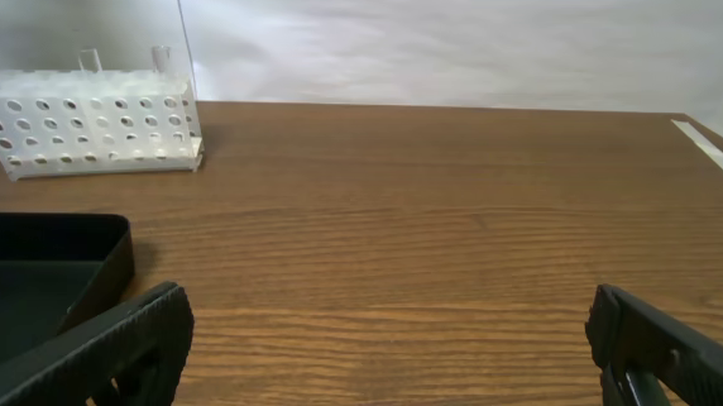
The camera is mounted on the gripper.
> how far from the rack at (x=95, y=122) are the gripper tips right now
16.9 inches
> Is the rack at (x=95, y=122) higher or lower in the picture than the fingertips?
higher
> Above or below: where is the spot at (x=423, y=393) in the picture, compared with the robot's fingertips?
below
